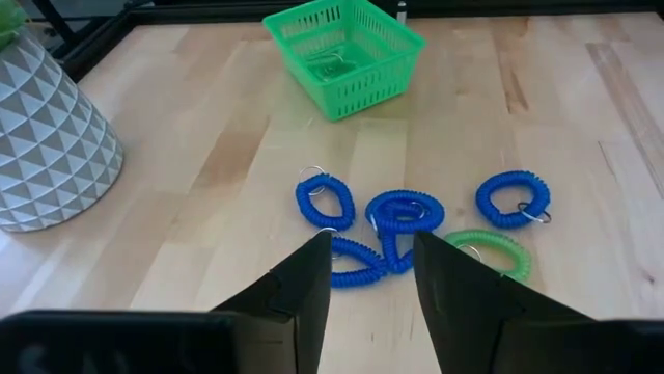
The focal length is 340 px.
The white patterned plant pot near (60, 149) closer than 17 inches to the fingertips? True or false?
True.
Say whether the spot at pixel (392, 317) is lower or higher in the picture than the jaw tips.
Lower.
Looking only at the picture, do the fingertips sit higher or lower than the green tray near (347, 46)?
Lower.
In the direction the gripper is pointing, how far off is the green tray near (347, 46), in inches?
13.9 inches.
